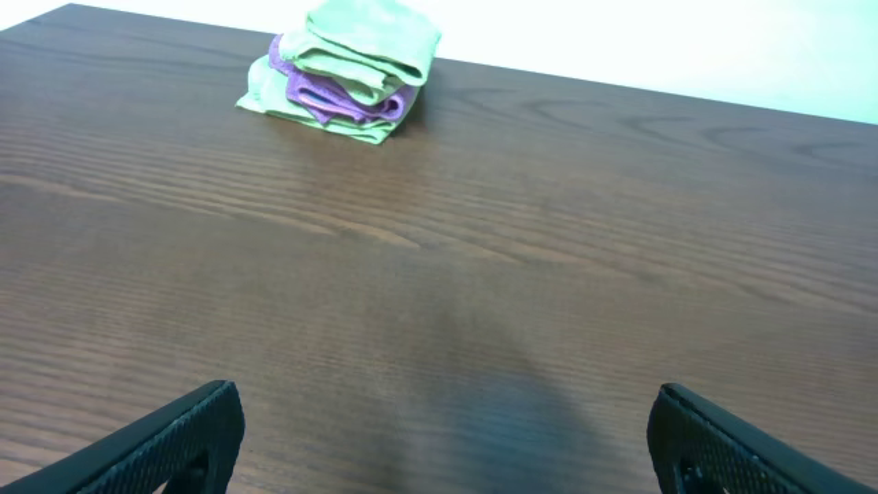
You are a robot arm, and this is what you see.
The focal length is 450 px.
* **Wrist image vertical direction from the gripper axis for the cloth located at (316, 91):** Up
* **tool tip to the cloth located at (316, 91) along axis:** 33 centimeters
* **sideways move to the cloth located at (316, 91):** 11 centimeters to the left
